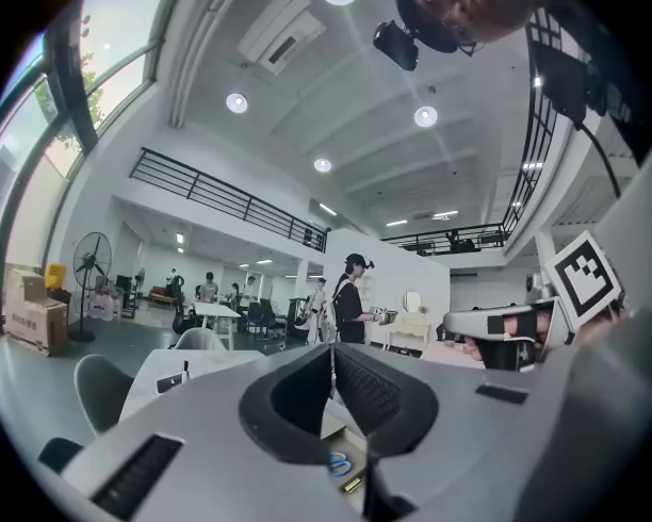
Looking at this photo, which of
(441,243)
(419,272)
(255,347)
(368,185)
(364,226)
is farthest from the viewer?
(364,226)

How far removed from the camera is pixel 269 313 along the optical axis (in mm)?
2937

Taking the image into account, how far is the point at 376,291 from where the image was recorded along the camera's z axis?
13.042 feet

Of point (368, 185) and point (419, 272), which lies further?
point (368, 185)

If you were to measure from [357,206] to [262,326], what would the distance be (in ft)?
21.066

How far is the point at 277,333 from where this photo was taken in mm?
3651

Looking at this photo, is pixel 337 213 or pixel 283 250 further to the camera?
pixel 337 213

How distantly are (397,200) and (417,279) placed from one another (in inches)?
180.70

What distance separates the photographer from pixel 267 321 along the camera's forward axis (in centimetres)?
291.2

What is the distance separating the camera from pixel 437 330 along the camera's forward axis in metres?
2.811

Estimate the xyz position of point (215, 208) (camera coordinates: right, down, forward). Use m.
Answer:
(-2.604, -1.249, 3.251)

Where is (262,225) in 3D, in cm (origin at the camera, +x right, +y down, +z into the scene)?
(-179.6, -101.4, 430.4)

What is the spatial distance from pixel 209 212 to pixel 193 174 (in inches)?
43.64

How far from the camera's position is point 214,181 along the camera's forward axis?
3273mm

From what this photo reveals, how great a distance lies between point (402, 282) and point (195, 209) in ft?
16.499

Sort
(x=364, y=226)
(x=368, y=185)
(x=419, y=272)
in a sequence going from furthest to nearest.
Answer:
(x=364, y=226) → (x=368, y=185) → (x=419, y=272)

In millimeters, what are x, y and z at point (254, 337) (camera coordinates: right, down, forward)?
(-1702, 1804, 3392)

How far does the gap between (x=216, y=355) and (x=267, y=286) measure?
7.035m

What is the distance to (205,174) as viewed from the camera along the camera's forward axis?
300.6 centimetres

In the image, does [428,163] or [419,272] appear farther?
[428,163]

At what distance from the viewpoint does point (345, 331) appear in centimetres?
121.6

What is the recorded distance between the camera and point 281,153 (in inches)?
179.31

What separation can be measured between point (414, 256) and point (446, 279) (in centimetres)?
91.6
